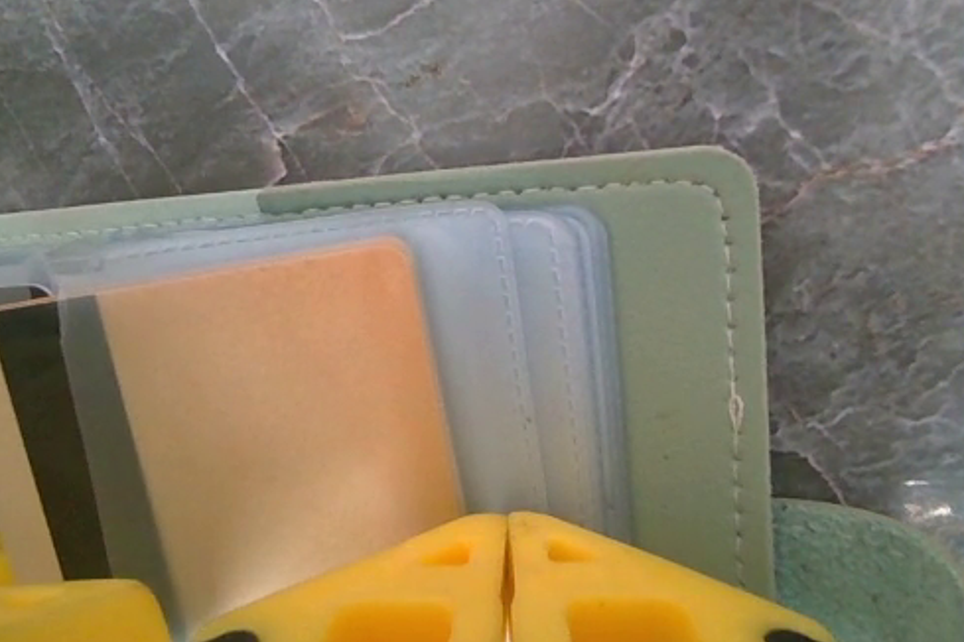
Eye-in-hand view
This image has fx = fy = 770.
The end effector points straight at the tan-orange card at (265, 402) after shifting 3 cm to the left and 2 cm up.
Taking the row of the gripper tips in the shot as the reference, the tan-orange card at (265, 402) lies above it.
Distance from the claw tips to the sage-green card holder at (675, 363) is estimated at 3 cm.
